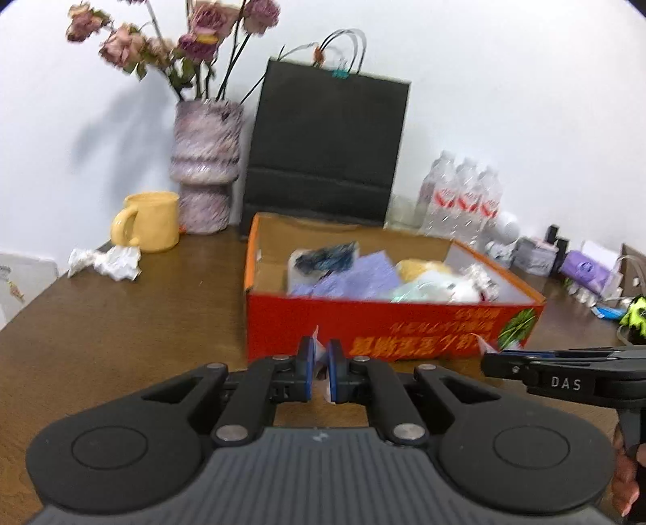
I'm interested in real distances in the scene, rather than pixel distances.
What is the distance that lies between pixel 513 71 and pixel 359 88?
0.46 m

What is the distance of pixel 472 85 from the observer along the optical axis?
53.0 cm

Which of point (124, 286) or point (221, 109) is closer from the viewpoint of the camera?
point (124, 286)

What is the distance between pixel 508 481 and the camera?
1.47 inches

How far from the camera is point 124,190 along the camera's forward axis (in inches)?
22.14

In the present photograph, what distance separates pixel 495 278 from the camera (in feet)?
1.22

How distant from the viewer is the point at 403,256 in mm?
472

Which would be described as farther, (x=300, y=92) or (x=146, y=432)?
(x=300, y=92)

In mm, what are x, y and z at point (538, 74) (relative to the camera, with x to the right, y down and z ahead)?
(573, -518, 509)

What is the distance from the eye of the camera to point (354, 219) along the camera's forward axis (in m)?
0.52

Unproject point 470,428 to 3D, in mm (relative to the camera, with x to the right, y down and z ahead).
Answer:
(34, 36, 56)

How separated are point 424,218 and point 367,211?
162 millimetres

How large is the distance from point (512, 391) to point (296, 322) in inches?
8.94

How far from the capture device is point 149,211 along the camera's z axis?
0.39 meters

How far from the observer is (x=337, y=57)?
0.50 metres

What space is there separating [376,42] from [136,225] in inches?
22.54

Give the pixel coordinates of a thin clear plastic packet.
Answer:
(316, 343)

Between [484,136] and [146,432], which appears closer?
[146,432]
